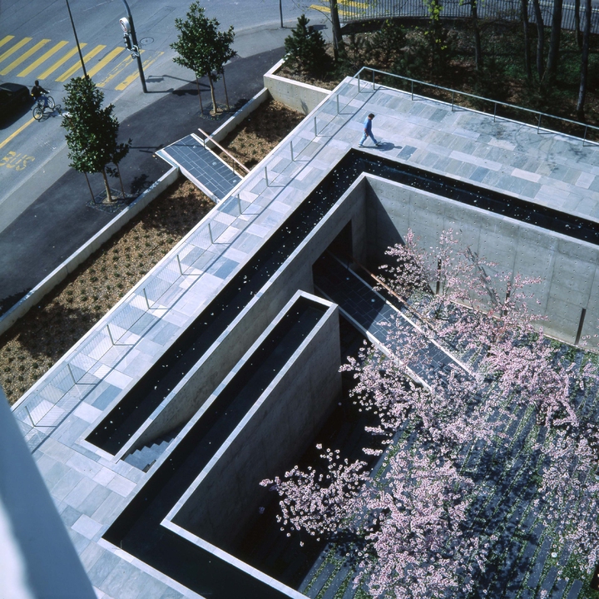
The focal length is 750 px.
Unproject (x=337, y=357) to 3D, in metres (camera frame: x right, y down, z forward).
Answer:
(1.33, 2.04, 26.39)

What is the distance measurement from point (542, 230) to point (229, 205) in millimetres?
12002

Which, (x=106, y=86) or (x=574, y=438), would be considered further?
(x=106, y=86)

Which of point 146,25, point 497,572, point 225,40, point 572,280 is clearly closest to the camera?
point 497,572

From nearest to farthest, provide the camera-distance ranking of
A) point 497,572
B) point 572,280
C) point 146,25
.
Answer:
point 497,572 < point 572,280 < point 146,25

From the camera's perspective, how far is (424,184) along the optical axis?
28906mm

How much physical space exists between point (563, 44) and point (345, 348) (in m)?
20.5

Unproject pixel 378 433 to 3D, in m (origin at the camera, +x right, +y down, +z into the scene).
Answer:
(2.65, 4.49, 25.22)

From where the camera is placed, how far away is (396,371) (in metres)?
26.4

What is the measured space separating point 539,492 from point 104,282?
18909 millimetres

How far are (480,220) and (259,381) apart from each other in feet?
34.5

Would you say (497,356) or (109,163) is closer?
(497,356)

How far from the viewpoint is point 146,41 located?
43.8m

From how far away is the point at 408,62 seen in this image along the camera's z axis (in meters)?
36.2

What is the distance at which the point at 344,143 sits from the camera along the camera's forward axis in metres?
31.5

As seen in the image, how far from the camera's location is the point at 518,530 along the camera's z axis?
2334 centimetres

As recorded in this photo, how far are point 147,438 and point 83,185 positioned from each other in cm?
1761

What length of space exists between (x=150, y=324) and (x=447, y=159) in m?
13.4

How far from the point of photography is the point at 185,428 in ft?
70.9

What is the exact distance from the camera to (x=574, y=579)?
22078mm

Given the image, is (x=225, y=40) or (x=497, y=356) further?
(x=225, y=40)

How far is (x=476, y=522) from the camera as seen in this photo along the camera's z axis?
23688 mm

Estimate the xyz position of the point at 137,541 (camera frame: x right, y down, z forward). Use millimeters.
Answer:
(-4297, 6418, 19906)
